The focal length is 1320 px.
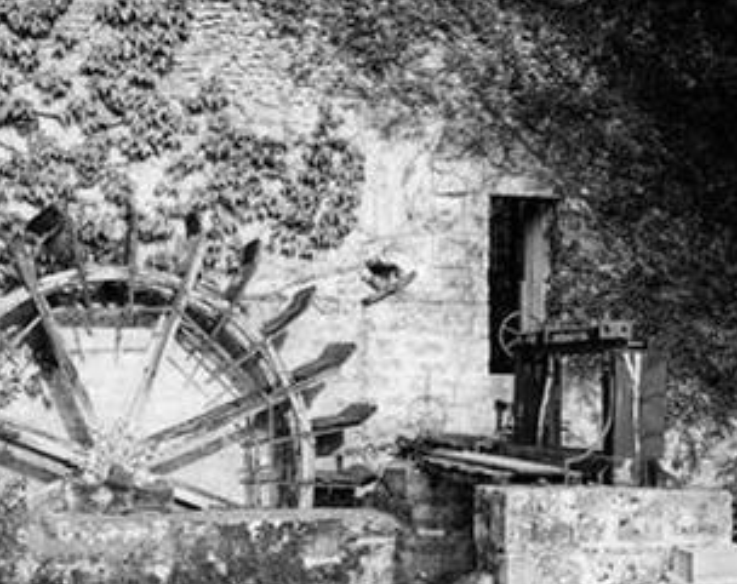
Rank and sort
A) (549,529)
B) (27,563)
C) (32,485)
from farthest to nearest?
1. (32,485)
2. (27,563)
3. (549,529)

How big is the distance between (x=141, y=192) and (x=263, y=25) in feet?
4.83

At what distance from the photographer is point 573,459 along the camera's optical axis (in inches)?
234

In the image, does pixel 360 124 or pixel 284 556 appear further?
pixel 360 124

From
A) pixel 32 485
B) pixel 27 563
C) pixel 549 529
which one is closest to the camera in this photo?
pixel 549 529

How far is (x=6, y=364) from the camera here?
8449 mm

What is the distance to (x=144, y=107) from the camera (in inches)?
354

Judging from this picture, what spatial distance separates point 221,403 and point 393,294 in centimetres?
147

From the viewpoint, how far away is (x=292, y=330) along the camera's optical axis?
9.09m

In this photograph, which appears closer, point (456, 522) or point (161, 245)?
point (456, 522)

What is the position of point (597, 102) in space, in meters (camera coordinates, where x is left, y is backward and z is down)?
(-1.69, -9.85, -1.39)

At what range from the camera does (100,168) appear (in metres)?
8.89

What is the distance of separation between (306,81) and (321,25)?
41cm

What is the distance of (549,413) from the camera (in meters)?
7.38

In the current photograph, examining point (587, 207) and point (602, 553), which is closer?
point (602, 553)

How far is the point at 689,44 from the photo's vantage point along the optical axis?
393 inches

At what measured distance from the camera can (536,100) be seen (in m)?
9.75

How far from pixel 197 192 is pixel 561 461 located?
12.6ft

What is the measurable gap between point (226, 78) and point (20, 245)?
186 cm

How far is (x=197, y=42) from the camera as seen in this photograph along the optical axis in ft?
30.2

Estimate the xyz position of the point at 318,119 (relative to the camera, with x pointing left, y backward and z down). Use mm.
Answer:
(353, -9354, -1206)

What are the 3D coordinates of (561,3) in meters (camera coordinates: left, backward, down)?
(-1.41, -9.86, -2.11)

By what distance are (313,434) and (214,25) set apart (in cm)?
293
